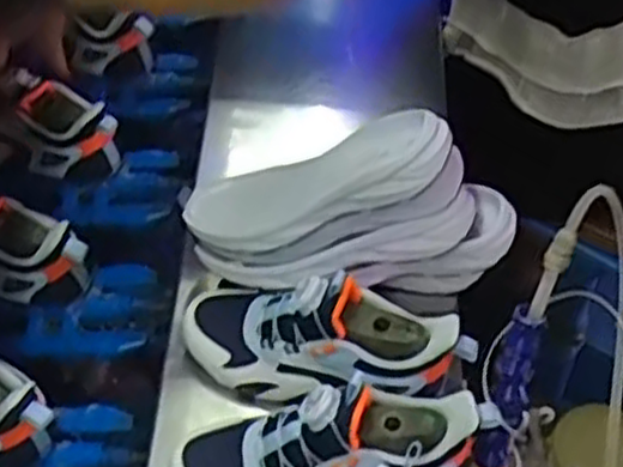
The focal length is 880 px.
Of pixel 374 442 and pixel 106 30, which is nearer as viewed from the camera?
pixel 374 442

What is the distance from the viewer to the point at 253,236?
0.665 meters

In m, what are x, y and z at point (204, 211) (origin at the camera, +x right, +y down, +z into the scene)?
(-0.084, -0.017, 0.698)

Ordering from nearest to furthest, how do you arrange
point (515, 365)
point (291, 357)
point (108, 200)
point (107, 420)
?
point (515, 365)
point (291, 357)
point (107, 420)
point (108, 200)

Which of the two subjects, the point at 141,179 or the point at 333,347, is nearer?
the point at 333,347

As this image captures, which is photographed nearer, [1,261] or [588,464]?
[588,464]

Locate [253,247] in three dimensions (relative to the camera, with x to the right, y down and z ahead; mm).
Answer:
(-44, 10, 668)

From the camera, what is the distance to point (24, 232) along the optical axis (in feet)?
2.478

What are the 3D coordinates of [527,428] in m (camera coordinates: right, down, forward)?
(0.175, 0.158, 0.710)

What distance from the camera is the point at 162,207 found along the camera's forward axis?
0.846 meters

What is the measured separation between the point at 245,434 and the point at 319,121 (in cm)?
143.6

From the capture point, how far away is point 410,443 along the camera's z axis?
1.897 feet

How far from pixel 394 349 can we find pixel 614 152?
0.473 m

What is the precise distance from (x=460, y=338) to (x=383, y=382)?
64mm

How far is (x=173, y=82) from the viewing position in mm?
952

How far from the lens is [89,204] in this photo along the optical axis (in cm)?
86.1

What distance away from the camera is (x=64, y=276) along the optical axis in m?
0.773

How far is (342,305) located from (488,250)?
0.139 m

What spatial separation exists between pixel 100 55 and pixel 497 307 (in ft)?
1.916

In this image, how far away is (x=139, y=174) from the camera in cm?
88.5

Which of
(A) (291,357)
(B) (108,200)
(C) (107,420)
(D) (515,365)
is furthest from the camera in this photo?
(B) (108,200)

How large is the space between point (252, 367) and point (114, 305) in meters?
0.174

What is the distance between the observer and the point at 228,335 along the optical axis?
0.684 m
